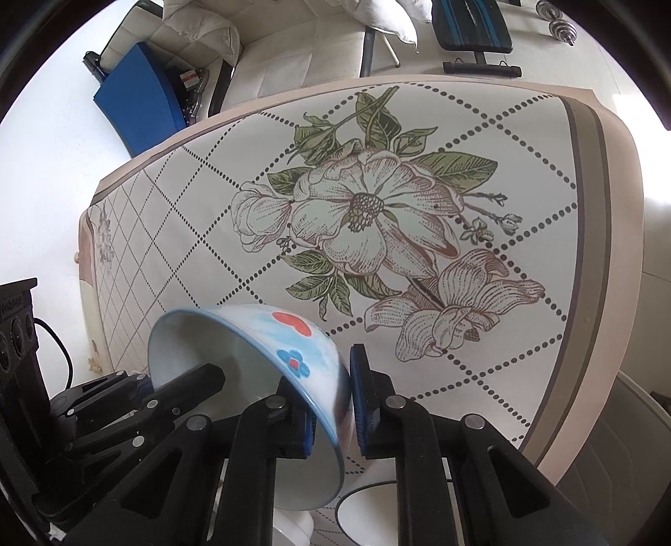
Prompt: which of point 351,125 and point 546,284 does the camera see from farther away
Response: point 351,125

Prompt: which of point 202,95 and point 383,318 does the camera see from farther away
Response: point 202,95

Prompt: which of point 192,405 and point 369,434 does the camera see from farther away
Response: point 192,405

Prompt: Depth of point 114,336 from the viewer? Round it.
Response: 0.41m

